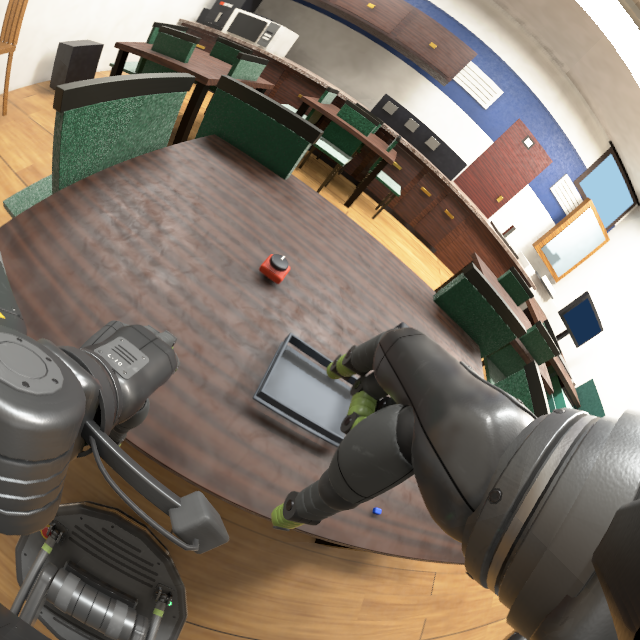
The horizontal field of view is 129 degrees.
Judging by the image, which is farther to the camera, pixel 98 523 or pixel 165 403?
pixel 98 523

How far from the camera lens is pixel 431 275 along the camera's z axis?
130.24 inches

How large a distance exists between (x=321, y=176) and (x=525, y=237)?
395.7cm

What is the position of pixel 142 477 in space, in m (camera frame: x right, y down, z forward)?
(-0.090, 0.080, 0.109)

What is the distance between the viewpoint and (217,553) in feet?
2.450

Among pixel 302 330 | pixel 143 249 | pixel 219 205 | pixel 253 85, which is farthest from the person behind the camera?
pixel 253 85

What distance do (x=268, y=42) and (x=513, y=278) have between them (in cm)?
405.9

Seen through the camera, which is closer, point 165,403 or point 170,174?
point 165,403

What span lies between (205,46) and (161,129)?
4.048 m

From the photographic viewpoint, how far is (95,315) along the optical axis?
0.334 meters

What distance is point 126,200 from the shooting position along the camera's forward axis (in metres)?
0.466

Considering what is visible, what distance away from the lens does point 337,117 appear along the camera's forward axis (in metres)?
2.319

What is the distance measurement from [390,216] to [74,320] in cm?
385.9

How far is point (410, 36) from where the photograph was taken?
2.050 m

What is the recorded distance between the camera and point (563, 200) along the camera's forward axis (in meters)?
3.386

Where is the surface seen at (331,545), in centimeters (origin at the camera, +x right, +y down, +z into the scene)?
(4.6, 89.6, 87.7)

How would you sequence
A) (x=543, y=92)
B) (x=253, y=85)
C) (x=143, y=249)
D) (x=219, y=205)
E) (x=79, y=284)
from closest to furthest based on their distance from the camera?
(x=79, y=284)
(x=143, y=249)
(x=219, y=205)
(x=253, y=85)
(x=543, y=92)

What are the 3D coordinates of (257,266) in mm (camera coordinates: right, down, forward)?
(-133, -114, 587)

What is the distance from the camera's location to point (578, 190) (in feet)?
10.356

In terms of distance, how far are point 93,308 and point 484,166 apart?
518.2 cm

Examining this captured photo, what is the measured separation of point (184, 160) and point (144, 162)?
0.404ft

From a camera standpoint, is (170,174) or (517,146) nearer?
(170,174)

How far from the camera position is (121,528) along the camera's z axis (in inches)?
18.83
